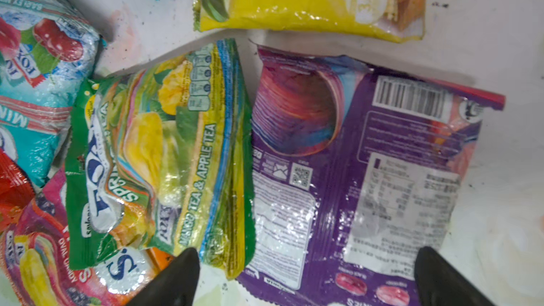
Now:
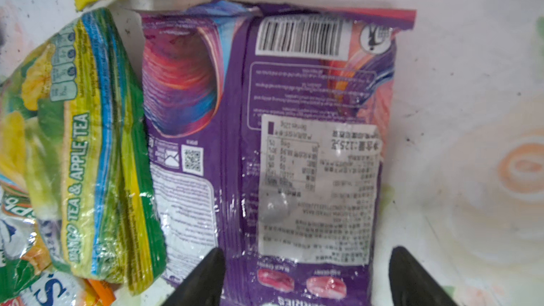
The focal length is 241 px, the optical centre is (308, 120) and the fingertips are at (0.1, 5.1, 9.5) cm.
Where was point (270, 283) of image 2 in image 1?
[344, 286]
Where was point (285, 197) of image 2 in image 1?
[378, 219]
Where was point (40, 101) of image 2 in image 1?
[178, 108]
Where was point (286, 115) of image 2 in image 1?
[391, 155]
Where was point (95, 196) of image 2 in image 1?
[213, 193]
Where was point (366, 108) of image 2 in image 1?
[454, 160]
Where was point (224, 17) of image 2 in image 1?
[339, 66]
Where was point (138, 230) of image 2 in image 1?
[238, 226]
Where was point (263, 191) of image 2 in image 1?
[359, 211]
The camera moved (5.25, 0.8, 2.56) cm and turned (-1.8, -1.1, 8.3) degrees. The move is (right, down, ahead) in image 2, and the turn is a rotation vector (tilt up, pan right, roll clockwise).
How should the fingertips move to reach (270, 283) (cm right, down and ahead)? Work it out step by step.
Same point in image 1: (344, 286)
Lens distortion: small
Corrected for the turn = (344, 286) rotated by (1.8, 1.1, -8.3) degrees = (371, 269)
Parallax in x = 371 - 270 = 101 px
Pixels from centre = 371 - 308 = 63 px
Depth = (focal length * move right - pixels from centre * move ahead) / parallax = (241 * 5.25 - 63 * 2.56) / 101 = (1265.25 - 161.28) / 101 = 1103.97 / 101 = 10.9 cm
Right of the camera ~ -1.7 cm
Down from the camera ~ 6.9 cm
From the fingertips = (right, down, depth) - fingertips = (-1.7, 6.9, 10.9) - (0.1, 5.1, 9.5) = (-1.8, 1.8, 1.4) cm
Would closing now pinch that exact spot? no
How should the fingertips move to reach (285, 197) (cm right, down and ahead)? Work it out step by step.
Same point in image 1: (378, 219)
Lens distortion: small
Corrected for the turn = (378, 219) rotated by (1.8, 1.1, -8.3) degrees = (395, 200)
Parallax in x = 395 - 285 = 110 px
Pixels from centre = 395 - 308 = 87 px
Depth = (focal length * move right - pixels from centre * move ahead) / parallax = (241 * 5.25 - 87 * 2.56) / 110 = (1265.25 - 222.72) / 110 = 1042.53 / 110 = 9.5 cm
Right of the camera ~ -0.9 cm
Down from the camera ~ 2.9 cm
From the fingertips = (right, down, depth) - fingertips = (-0.9, 2.9, 9.5) - (0.1, 5.1, 9.5) = (-1.0, -2.2, 0.0) cm
Would closing now pinch that exact spot? no
